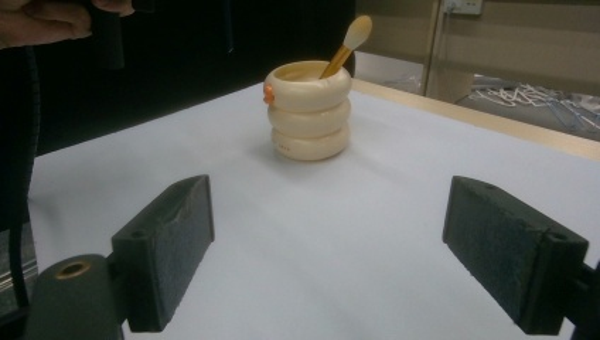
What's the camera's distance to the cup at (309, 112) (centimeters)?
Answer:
It's 33.8 centimeters away.
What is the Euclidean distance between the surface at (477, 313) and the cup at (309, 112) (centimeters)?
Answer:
My estimate is 23.5 centimeters.
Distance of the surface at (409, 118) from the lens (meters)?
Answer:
About 0.456 meters.
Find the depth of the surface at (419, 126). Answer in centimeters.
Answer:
Estimated at 43.2 centimeters.
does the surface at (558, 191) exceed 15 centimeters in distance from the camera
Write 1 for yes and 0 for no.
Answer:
1
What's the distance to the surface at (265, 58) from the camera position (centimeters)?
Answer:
About 103.9 centimeters.
